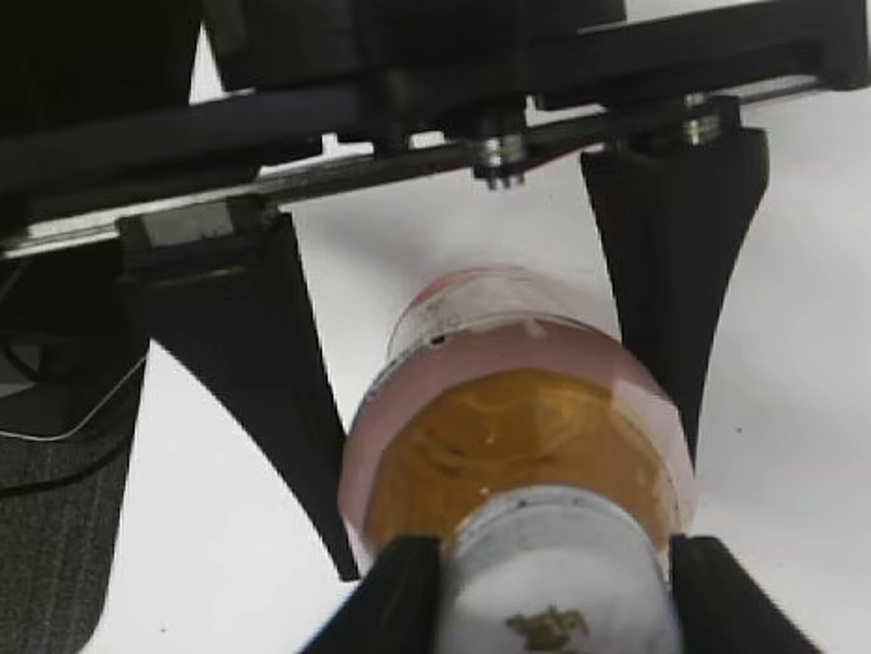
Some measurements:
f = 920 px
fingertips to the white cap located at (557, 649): 2.1 centimeters
